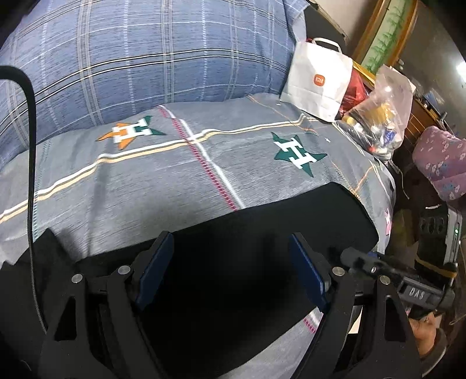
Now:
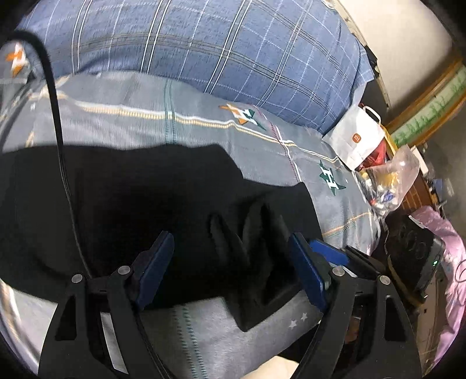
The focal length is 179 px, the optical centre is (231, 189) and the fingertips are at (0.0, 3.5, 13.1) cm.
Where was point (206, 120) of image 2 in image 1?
[71, 177]
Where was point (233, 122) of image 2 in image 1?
[105, 154]
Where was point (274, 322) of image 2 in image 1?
out of view
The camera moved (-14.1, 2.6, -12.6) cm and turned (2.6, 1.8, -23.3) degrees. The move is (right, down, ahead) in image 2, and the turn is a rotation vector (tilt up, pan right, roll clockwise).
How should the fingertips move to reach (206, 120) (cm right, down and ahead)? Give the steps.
Same point in image 1: (71, 177)
Lens distortion: too large to triangulate
Depth ≈ 27.4 cm
Right of the camera ≈ -4.0 cm
Down from the camera ≈ -11.3 cm
From the fingertips = (right, down, depth) - fingertips = (-4.0, -11.3, 27.4) - (0.0, 3.5, 13.1) = (-4.0, -14.8, 14.3) cm
Between the fingers? no
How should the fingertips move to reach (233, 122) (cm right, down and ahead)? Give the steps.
Same point in image 1: (105, 154)
Lens distortion: too large to triangulate
Depth ≈ 31.2 cm
Right of the camera ≈ 0.5 cm
Down from the camera ≈ -12.5 cm
From the fingertips = (right, down, depth) - fingertips = (0.5, -12.5, 31.2) - (0.0, 3.5, 13.1) = (0.5, -16.0, 18.1) cm
Between the fingers? no
